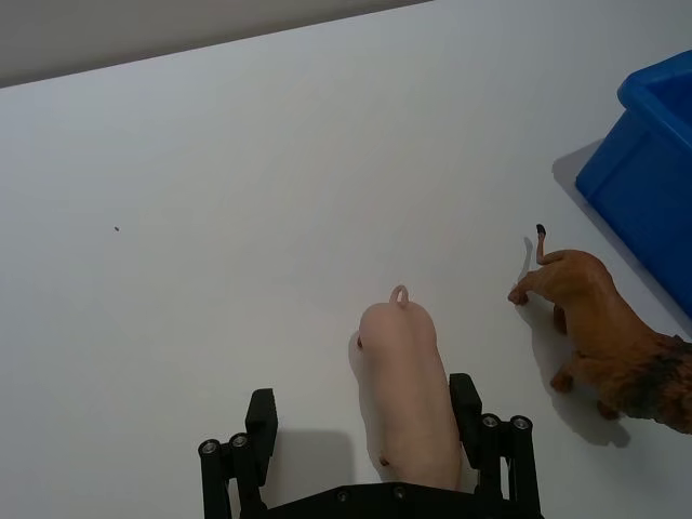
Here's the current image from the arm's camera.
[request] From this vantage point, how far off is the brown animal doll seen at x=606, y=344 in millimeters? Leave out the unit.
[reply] 165
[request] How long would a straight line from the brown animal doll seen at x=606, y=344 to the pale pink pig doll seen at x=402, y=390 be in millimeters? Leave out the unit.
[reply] 82
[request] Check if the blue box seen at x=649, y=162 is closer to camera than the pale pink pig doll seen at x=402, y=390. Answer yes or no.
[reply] no
